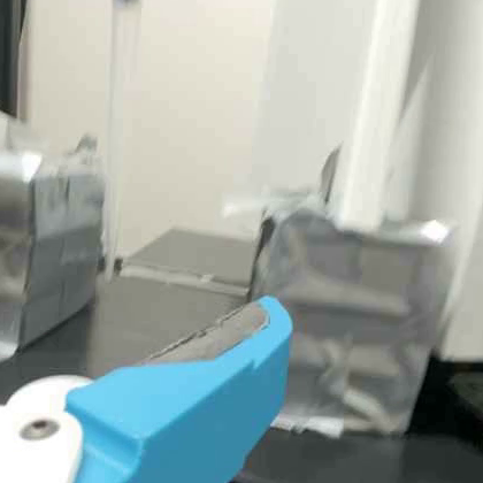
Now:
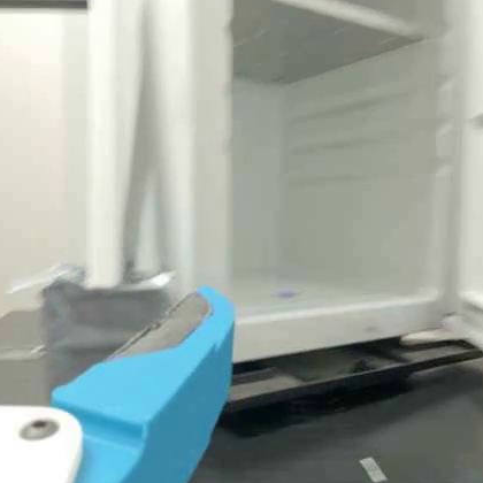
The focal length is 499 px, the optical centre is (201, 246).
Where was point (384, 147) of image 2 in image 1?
out of view
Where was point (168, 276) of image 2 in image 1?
[446, 229]
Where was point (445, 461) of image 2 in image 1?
out of view
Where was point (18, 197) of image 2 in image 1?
[188, 110]
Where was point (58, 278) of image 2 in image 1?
[303, 207]
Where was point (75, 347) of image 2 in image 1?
[302, 301]
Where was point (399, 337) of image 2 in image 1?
out of view
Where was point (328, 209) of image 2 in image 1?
out of view
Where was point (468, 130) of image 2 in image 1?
out of view
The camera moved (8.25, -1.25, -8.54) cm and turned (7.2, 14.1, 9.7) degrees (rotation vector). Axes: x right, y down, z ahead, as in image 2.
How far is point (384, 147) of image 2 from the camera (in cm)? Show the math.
Same point in image 1: out of view, so can't triangulate
Depth ~ 56.6 cm
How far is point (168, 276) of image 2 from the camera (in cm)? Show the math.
Same point in image 1: (446, 229)
Lens distortion: small
Corrected for the turn = (446, 229) rotated by (-7.2, -14.1, -9.7) degrees = (307, 263)
Shift in x = 307 - 168 = 139 px
Pixels from centre = 307 - 201 = 106 px
Depth = (focal length * move right - pixels from centre * move ahead) / shift = (499 * 8.25 - 106 * (-8.54)) / 139 = (4116.75 - (-905.24)) / 139 = 5021.99 / 139 = 36.1 cm
